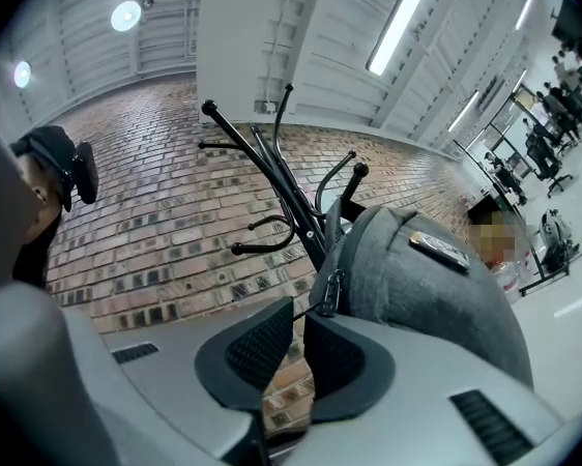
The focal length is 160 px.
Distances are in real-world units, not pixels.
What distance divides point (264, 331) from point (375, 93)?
2.38 meters

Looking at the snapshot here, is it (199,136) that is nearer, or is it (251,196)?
(251,196)

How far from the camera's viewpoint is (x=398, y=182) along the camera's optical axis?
1.01 m

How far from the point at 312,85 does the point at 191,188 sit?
1.47 metres

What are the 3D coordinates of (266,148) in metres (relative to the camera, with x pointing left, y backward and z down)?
(0.060, -0.340, -0.199)

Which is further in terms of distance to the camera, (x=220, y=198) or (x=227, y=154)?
(x=227, y=154)

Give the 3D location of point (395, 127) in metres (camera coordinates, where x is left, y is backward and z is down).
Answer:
(-1.618, -1.848, -1.655)

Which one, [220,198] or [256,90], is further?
[256,90]

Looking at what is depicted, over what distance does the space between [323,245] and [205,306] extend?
1.355ft

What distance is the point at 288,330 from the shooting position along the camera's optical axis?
99 millimetres

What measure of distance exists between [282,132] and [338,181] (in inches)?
22.16

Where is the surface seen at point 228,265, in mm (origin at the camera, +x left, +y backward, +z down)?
(207, -498, 108)

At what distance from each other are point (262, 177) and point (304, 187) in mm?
212

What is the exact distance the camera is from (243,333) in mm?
64

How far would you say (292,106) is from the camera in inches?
46.50

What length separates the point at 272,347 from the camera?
0.08 meters

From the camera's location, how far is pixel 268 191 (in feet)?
2.25

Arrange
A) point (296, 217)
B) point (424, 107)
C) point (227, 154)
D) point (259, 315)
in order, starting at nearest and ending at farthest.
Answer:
point (259, 315)
point (296, 217)
point (227, 154)
point (424, 107)

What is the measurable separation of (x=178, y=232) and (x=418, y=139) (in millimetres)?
3491

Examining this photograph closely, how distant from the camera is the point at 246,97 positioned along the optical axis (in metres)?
0.87

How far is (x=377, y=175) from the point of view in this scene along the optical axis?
980mm

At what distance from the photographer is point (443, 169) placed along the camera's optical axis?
1.72 m

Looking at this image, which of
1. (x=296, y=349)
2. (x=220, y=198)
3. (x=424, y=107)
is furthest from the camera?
(x=424, y=107)
